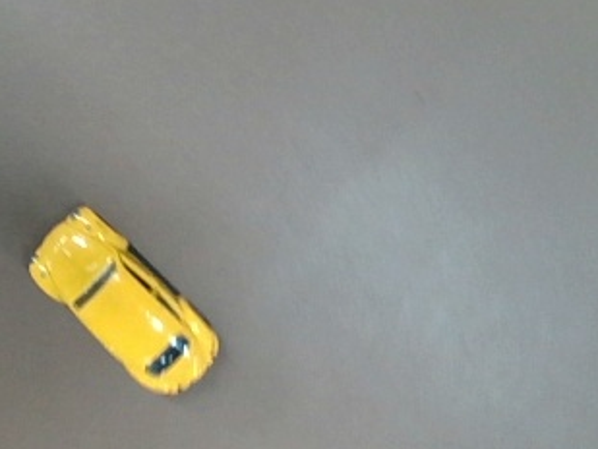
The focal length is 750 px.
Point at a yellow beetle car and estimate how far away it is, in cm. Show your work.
Location: (84, 266)
Edges: (50, 231), (201, 376)
Apparent span = sqrt((201 - 50)**2 + (376 - 231)**2) = 209 px
Real span ~ 10.1 cm
Distance from the camera = focal length * real span / apparent span = 750 * 10.1 / 209 = 36.2 cm
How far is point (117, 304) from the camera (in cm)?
35.2
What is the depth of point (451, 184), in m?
0.38
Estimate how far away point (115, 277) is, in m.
0.35
